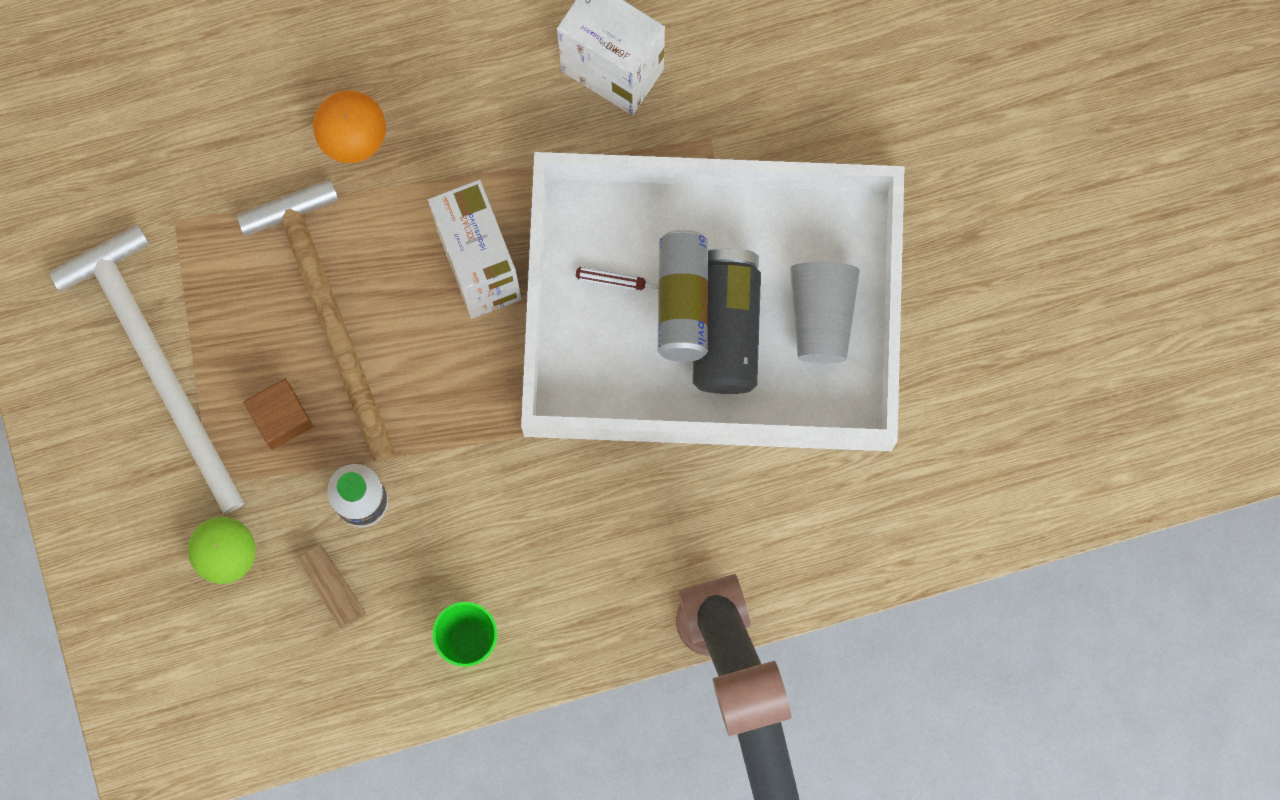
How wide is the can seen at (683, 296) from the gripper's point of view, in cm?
5 cm.

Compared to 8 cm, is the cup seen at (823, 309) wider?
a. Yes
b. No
b.

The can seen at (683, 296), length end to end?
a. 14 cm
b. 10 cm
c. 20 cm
a.

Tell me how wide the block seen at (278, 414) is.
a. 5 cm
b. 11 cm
a.

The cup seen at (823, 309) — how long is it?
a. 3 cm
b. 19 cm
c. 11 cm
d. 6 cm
c.

